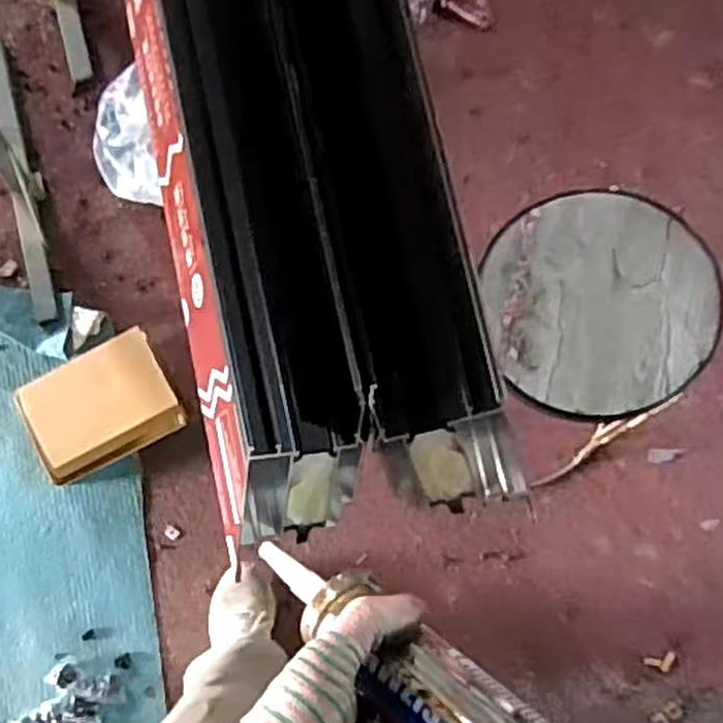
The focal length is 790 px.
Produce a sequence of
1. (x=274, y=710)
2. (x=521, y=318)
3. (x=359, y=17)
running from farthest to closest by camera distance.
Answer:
(x=521, y=318) → (x=359, y=17) → (x=274, y=710)

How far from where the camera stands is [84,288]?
156.2 centimetres

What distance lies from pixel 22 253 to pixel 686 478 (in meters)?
1.289

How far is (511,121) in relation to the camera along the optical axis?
1.705 metres

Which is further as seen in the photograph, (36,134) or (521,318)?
(36,134)

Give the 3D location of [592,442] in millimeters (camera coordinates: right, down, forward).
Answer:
(375, 156, 1475)

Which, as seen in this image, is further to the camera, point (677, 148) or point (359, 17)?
point (677, 148)

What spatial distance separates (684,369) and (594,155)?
711mm

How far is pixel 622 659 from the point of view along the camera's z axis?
1.420 m

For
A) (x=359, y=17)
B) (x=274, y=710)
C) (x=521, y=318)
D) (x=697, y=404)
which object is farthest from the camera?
(x=697, y=404)

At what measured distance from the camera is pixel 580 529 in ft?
4.857

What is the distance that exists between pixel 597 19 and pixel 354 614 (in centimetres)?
178.2

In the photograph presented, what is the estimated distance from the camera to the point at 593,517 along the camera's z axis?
1486mm

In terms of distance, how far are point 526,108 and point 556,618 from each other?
95.2cm

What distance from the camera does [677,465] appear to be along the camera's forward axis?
4.990ft

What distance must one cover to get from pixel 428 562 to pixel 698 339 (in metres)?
0.574

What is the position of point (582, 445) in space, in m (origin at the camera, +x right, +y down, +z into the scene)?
(0.365, 0.164, 1.499)

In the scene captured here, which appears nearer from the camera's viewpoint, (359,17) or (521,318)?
(359,17)

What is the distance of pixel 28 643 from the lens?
1296 millimetres

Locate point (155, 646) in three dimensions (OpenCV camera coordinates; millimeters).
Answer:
(-369, 515, 1327)

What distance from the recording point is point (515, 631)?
141.5 centimetres

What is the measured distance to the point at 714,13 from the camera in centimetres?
189.4

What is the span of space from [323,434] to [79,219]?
123.4 cm
